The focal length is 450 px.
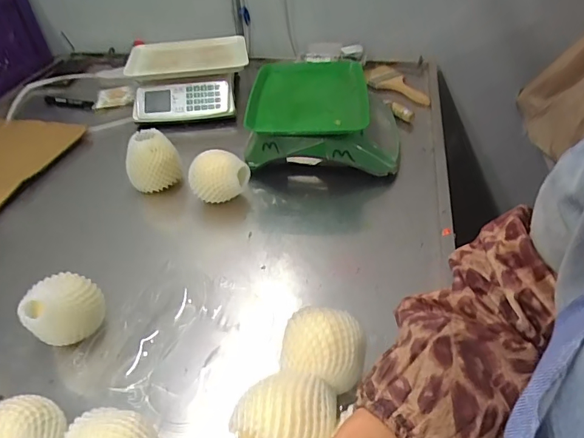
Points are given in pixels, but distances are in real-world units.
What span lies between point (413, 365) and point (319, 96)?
751 millimetres

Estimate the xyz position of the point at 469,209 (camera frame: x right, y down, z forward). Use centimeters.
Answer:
(50.1, -2.7, 126.8)

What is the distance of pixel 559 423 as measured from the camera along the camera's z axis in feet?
0.742

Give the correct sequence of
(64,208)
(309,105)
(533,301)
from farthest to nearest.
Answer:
(309,105) > (64,208) > (533,301)

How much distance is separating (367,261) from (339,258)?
45 millimetres

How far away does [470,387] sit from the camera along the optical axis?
0.289m

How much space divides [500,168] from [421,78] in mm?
344

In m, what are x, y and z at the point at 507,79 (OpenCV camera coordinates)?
(0.544, -0.351, 1.132)

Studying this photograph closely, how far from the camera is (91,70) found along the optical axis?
4.029 ft

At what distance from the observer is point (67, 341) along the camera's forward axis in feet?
1.825

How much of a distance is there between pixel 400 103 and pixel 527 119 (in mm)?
318

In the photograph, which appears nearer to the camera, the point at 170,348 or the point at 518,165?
the point at 170,348

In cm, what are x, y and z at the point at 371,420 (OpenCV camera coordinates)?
(5.1, 13.0, 29.0)

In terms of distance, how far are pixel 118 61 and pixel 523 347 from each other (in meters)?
1.212

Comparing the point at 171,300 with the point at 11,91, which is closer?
the point at 171,300

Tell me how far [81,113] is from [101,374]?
26.64 inches

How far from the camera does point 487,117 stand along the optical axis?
1.162 m

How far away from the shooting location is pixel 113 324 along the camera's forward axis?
0.561m

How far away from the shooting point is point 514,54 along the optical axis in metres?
1.104

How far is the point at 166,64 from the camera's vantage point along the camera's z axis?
1.033m

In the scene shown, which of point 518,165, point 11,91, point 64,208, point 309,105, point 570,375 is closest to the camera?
point 570,375

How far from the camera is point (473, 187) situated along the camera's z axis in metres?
1.239

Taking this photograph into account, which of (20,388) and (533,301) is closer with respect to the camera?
(533,301)
